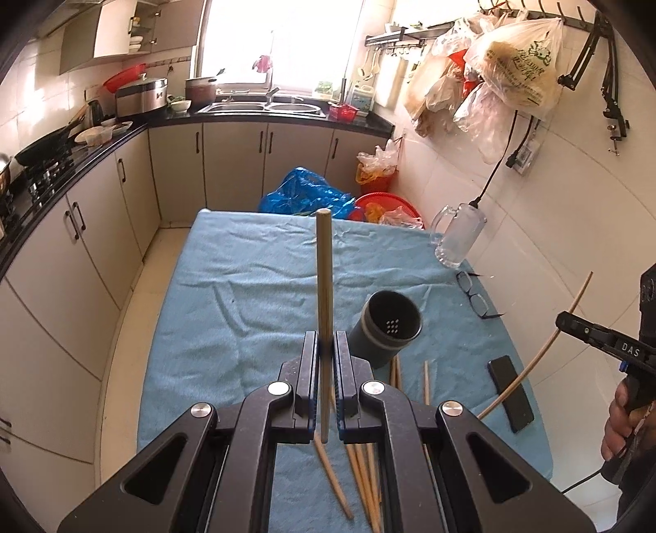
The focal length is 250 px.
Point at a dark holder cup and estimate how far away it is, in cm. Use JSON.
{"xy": [390, 321], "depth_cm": 35.4}
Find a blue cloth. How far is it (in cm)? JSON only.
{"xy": [240, 302], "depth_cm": 39.3}
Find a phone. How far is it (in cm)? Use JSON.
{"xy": [502, 371], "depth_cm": 37.9}
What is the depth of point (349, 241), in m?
0.568
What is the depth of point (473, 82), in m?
0.517
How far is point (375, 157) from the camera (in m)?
1.184
